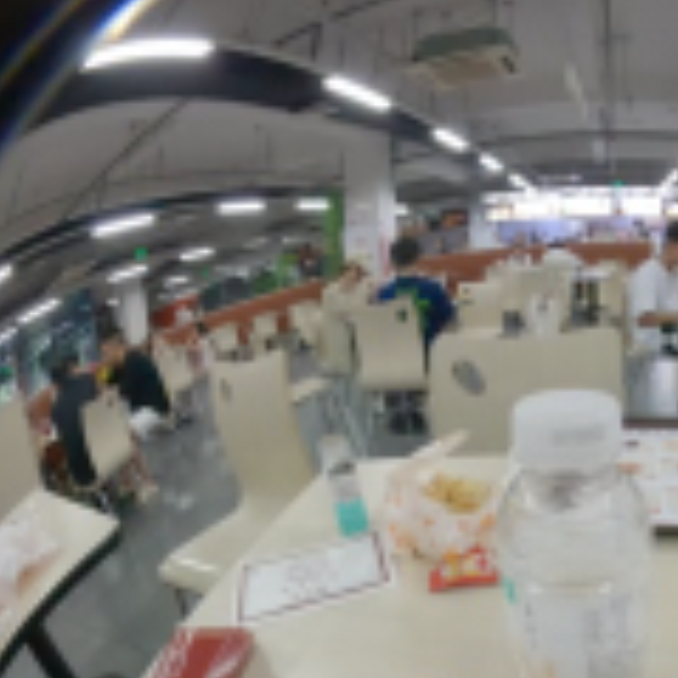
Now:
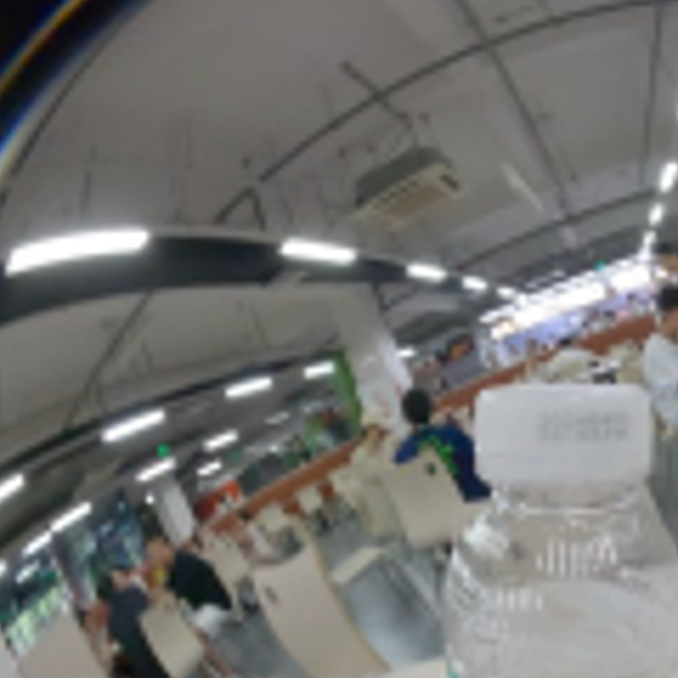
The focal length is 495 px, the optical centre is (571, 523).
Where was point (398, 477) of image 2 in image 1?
[368, 316]
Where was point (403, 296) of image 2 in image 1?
[418, 156]
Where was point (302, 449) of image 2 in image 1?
[269, 278]
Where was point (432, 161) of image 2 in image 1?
[499, 41]
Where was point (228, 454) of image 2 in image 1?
[199, 270]
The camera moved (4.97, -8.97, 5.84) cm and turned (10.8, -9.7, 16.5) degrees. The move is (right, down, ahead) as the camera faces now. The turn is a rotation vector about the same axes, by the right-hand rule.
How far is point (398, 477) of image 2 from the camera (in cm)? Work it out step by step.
Match in image 1: (368, 316)
Lens distortion: too large to triangulate
Depth by eye ≈ 219.2 cm
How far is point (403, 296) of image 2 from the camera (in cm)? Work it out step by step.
Match in image 1: (418, 156)
Lens distortion: too large to triangulate
Depth by eye ≈ 725.2 cm
